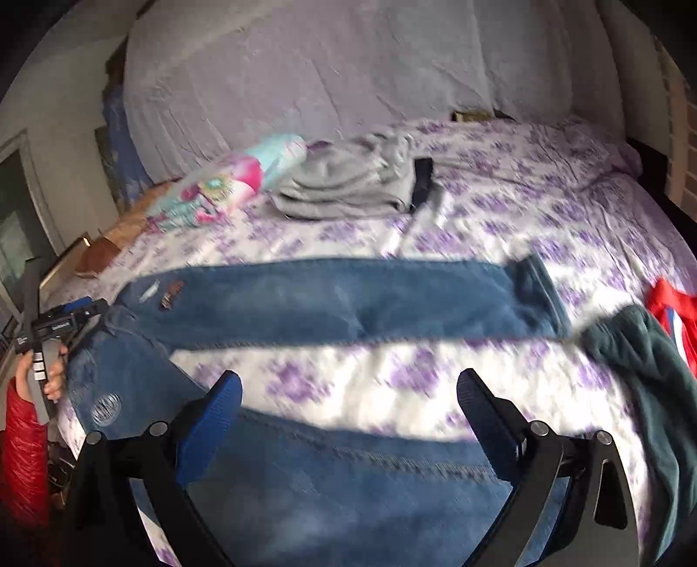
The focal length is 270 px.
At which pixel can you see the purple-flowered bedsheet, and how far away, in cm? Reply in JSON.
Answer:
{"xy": [501, 210], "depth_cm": 37.6}

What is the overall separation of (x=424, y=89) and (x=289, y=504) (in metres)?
0.81

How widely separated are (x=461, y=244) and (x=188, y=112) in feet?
3.69

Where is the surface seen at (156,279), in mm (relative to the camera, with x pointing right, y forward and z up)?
(-335, 374, 32)

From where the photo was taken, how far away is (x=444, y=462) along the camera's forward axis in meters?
0.14

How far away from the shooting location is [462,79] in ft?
1.52

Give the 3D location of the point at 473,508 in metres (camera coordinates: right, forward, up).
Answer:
(0.072, 0.108, -0.123)

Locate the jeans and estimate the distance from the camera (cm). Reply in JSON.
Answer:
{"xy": [331, 301], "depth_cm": 28.3}

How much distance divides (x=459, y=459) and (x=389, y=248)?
26.9 cm

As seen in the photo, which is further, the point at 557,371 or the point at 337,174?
the point at 337,174

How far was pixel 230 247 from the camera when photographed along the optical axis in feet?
1.52

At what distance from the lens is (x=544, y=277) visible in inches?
8.63

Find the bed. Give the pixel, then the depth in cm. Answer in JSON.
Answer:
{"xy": [545, 196], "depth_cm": 38.2}

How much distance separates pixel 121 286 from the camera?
47.0 centimetres

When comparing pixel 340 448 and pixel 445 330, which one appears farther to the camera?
pixel 445 330

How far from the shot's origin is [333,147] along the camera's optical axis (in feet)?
1.63

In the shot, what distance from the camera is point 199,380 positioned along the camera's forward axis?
235mm

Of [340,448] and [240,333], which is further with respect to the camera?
[240,333]

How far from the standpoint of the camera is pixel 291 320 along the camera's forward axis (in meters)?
0.27

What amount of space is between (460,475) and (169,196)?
90.5cm
